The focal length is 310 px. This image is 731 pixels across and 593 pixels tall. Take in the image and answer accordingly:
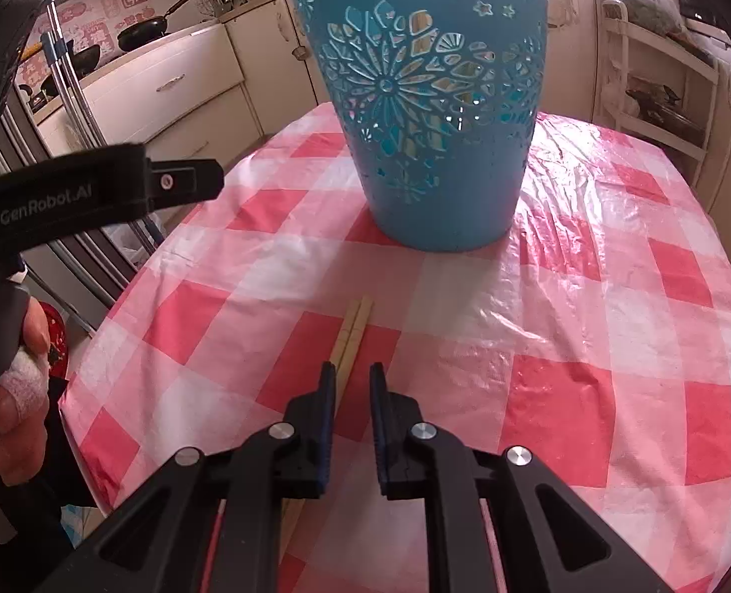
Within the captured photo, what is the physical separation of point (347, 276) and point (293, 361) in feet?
0.191

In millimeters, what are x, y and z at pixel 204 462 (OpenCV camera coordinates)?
(-40, 42, 62)

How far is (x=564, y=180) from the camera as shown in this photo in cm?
20.0

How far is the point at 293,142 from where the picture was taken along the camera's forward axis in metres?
0.313

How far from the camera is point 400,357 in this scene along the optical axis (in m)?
0.138

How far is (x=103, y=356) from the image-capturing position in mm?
165

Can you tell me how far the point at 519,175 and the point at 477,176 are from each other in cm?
3.3

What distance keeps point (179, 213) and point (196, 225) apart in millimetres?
1092

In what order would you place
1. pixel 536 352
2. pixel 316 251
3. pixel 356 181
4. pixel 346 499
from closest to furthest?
1. pixel 346 499
2. pixel 536 352
3. pixel 316 251
4. pixel 356 181

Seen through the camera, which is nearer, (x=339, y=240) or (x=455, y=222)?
(x=455, y=222)

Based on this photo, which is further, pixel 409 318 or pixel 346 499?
pixel 409 318

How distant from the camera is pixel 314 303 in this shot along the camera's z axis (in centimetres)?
16.7

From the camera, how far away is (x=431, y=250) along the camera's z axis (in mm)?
175

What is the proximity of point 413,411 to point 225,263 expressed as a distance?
0.170m

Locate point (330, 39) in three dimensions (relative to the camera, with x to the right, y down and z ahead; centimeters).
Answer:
(-1.3, -10.6, 9.2)

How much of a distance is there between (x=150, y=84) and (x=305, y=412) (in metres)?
1.252

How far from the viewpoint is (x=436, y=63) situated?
0.282 feet

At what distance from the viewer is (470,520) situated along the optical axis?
4.8cm

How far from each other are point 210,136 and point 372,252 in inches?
51.37

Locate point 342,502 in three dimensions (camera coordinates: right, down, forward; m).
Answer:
(-0.008, 0.080, 0.100)

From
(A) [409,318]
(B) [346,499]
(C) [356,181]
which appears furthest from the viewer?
(C) [356,181]

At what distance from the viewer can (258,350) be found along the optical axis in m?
0.152

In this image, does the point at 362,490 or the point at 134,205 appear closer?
the point at 134,205
